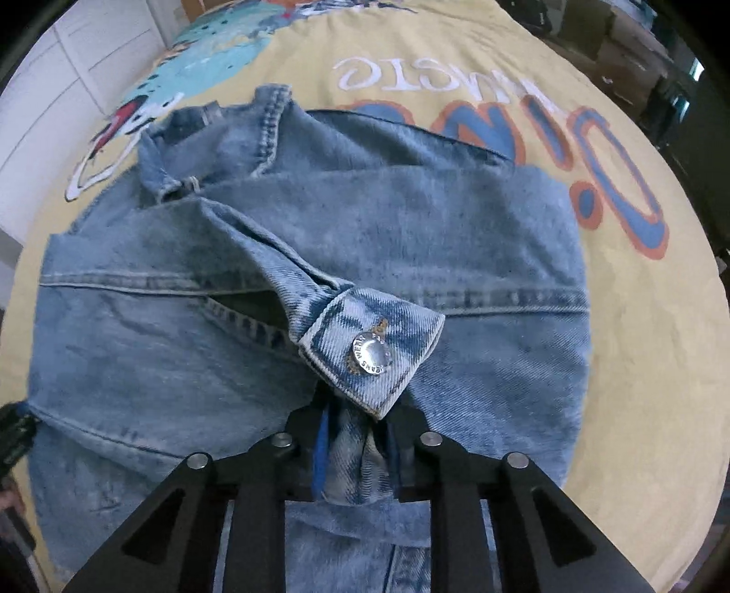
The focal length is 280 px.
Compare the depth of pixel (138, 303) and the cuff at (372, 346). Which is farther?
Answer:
pixel (138, 303)
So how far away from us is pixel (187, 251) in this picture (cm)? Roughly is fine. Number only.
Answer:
14
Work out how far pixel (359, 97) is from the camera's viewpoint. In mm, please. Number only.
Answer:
211
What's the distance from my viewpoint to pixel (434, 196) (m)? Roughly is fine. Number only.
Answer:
0.14
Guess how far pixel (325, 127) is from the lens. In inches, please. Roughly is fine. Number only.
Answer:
7
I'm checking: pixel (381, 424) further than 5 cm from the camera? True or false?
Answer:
True
